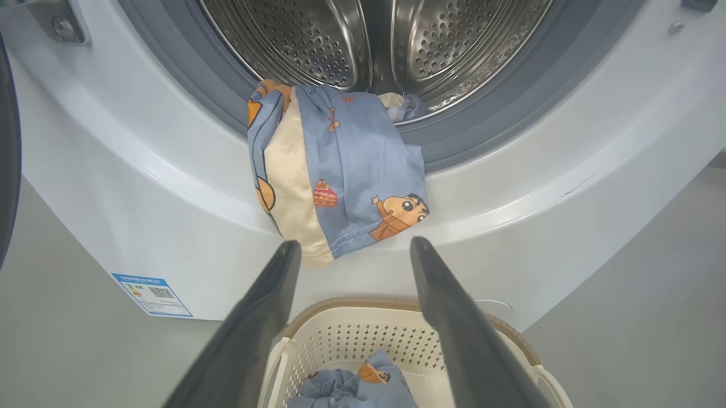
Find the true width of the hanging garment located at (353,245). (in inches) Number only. 5
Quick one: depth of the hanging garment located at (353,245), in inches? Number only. 9
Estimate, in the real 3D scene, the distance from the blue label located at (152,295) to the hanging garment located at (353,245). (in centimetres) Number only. 30
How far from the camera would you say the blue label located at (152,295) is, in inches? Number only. 14
